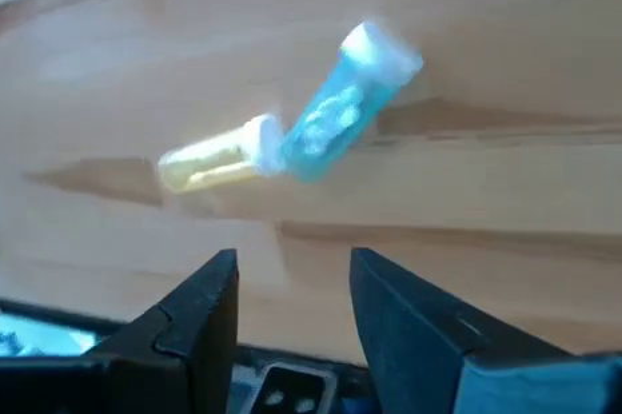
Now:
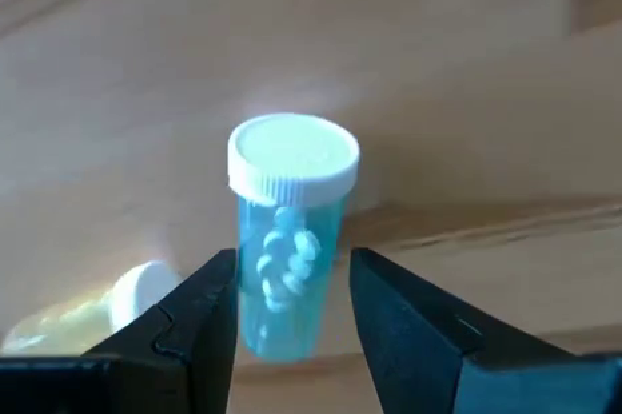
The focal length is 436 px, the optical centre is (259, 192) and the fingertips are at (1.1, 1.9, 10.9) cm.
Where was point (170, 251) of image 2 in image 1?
[280, 109]
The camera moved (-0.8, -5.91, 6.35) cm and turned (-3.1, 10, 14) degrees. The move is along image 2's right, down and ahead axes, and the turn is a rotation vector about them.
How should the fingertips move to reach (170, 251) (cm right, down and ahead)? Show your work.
Match in image 1: (280, 109)
Lens distortion: small
With the camera's turn undone = (280, 109) rotated by (3.1, -10, -14) degrees = (180, 90)
Parallax in y = 90 − 251 = -161 px
Pixels from centre = 90 − 192 = -102 px
Depth = (focal length × move down − pixels from centre × move ahead) / parallax = (436 × (-5.91) − (-102) × 6.35) / (-161) = (-2576.76 − (-647.7)) / (-161) = -1929.06 / (-161) = 12.0 cm
Right of the camera = (x − centre x) × depth / focal length = (170 − 259) × 12.0 / 436 = -2.4 cm
Down from the camera = (y − centre y) × depth / focal length = (251 − 192) × 12.0 / 436 = 1.6 cm
Offset = (right, down, depth) − fingertips = (-2.4, 1.6, 12.0) − (1.1, 1.9, 10.9) = (-3.5, -0.3, 1.1) cm
Would the fingertips close on that exact spot? maybe
